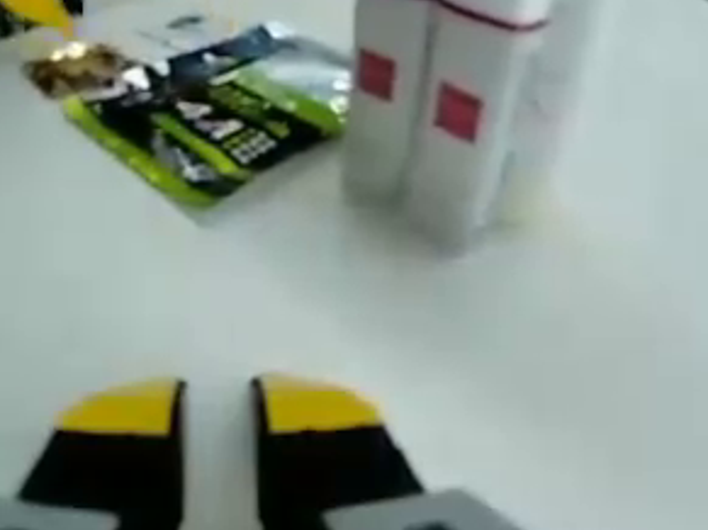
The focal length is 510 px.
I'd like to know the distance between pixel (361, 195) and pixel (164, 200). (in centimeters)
Best guess: 7.5 centimeters.
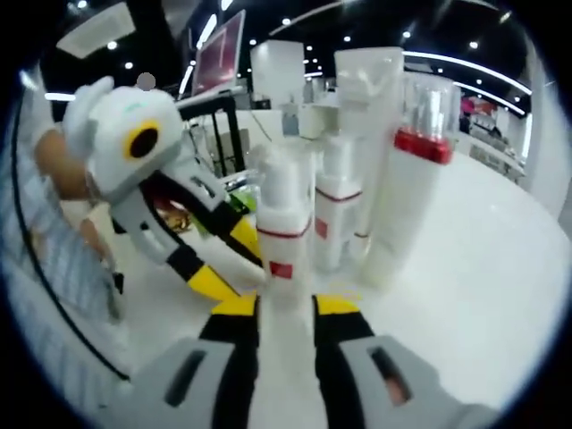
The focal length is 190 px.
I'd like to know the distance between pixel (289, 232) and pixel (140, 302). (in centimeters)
Best guess: 19.0 centimeters.
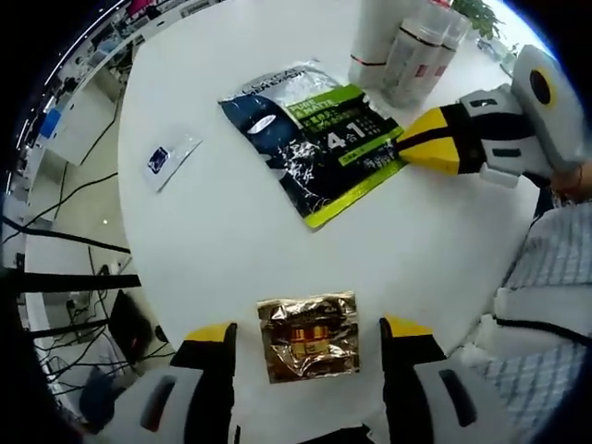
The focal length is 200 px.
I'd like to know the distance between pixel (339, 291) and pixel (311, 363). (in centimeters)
Best guess: 5.2 centimeters.
